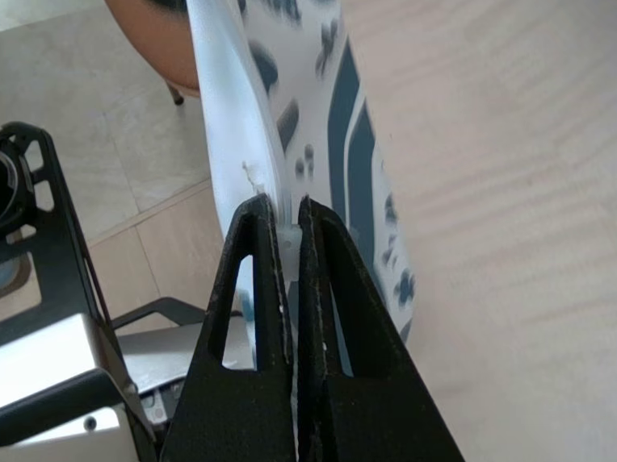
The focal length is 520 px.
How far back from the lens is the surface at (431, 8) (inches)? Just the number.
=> 12
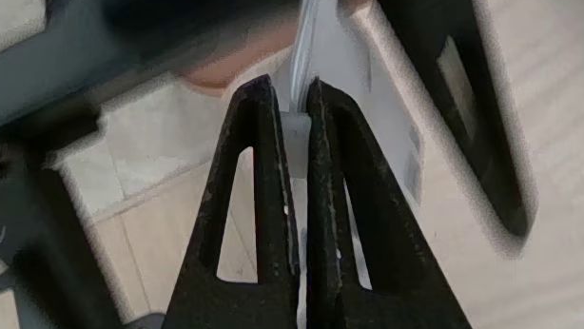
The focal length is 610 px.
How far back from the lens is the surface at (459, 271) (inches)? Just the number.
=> 12
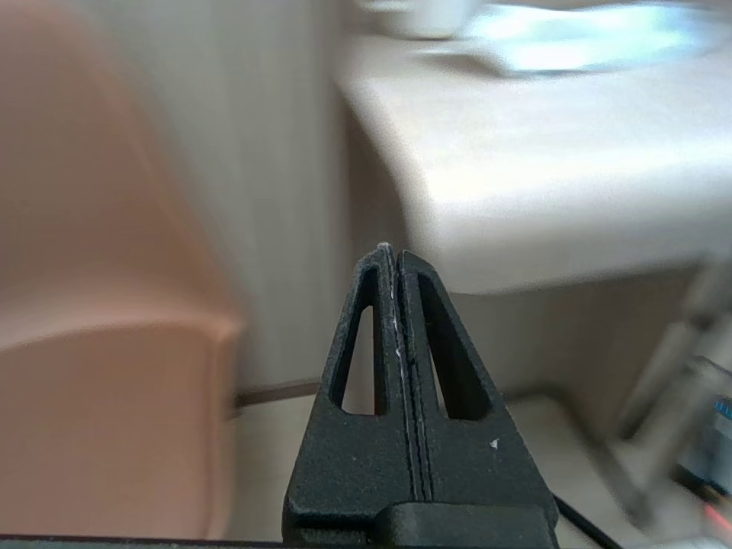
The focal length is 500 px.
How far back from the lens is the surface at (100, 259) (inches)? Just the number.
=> 22
